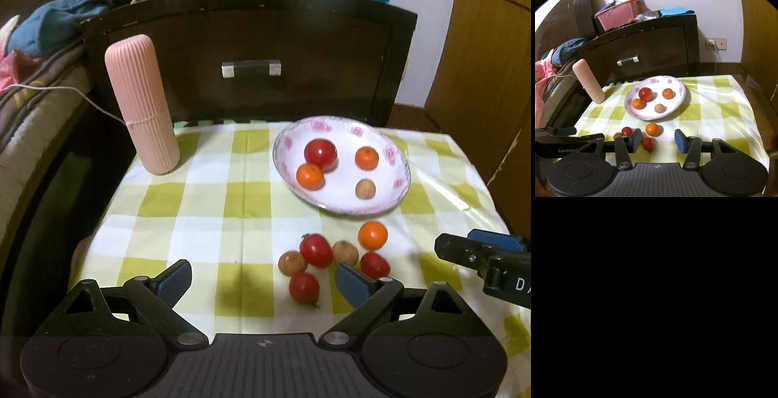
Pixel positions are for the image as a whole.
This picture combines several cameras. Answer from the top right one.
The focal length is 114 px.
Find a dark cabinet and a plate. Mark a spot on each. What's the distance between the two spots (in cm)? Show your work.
Dark cabinet: pixel (641, 49), depth ≈ 38.7 cm
Plate: pixel (676, 86), depth ≈ 34.6 cm
Difference in the image plane ≈ 19.2 cm
Depth difference = 38.7 - 34.6 = 4.1 cm
Distance = √(difference in the image plane² + depth difference²) = √(19.2² + 4.1²) = 19.6 cm
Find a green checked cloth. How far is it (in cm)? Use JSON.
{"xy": [709, 109], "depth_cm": 27.8}
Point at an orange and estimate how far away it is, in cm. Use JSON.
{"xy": [652, 128], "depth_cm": 25.4}
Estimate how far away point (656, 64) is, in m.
0.432
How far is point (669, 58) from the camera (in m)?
0.407
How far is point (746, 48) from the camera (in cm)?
55.8
